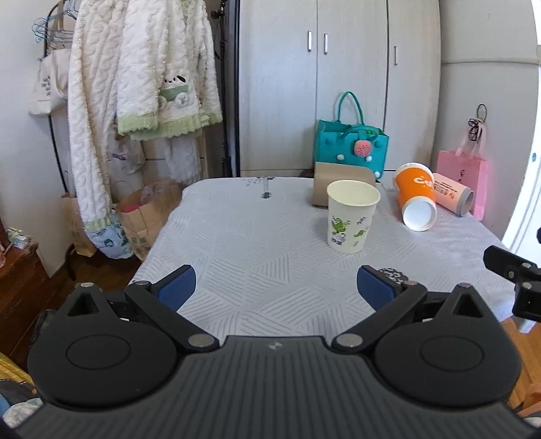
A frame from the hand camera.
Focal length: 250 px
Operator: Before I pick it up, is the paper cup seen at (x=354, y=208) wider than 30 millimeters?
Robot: Yes
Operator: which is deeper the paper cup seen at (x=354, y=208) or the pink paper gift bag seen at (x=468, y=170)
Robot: pink paper gift bag
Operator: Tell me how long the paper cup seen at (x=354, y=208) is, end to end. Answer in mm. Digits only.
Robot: 96
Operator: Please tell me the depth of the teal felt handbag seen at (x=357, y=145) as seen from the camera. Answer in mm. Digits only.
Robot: 895
